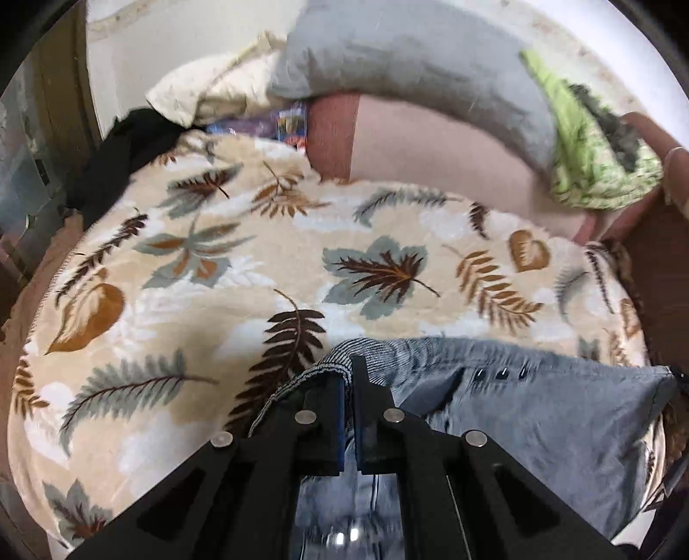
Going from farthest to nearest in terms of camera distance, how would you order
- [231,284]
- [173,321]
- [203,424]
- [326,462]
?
1. [231,284]
2. [173,321]
3. [203,424]
4. [326,462]

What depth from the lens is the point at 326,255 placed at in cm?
35.4

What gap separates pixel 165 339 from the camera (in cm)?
23.7

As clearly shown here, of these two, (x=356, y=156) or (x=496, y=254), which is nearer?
(x=496, y=254)

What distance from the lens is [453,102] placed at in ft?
1.263

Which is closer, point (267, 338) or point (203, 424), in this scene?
point (203, 424)

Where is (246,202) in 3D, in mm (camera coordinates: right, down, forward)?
(-152, -123, 383)

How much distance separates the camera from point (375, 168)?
1.608 feet

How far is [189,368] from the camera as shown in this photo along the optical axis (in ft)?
0.735

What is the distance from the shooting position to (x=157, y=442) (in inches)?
6.69

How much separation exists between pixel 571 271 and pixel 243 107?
763 mm

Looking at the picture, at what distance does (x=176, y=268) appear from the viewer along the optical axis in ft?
0.966

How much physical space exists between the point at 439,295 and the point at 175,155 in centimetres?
58.9

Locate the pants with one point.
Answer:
[540,414]

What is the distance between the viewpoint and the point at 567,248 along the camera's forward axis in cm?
48.0

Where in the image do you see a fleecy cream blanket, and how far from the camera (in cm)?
[241,267], 31.3 cm

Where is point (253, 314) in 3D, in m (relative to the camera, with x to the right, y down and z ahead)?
(-0.100, 0.037, 0.278)

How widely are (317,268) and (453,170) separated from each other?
1.176ft

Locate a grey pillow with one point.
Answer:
(414, 54)

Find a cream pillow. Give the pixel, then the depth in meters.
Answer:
[206,89], 0.372 meters

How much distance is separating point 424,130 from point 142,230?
52.5 centimetres
